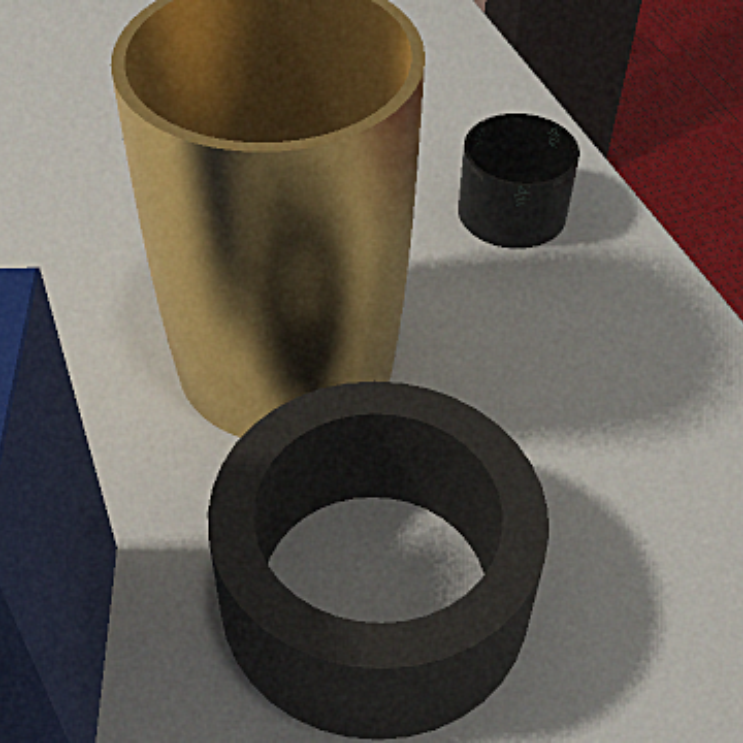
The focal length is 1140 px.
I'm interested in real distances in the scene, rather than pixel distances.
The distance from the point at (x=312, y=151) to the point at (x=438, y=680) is 15.4 cm.
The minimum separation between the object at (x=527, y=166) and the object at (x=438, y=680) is 12.7 cm.
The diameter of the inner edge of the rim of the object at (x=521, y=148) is 4.6 cm.
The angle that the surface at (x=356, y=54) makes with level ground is 90 deg.
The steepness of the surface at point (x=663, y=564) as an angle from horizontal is 0 deg.
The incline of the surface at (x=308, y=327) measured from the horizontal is 88 deg.
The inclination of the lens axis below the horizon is 49 deg.
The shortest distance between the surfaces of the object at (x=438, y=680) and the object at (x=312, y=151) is 1.2 cm.
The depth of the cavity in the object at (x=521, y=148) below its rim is 3.2 cm.
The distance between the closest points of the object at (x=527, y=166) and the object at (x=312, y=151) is 6.2 cm.
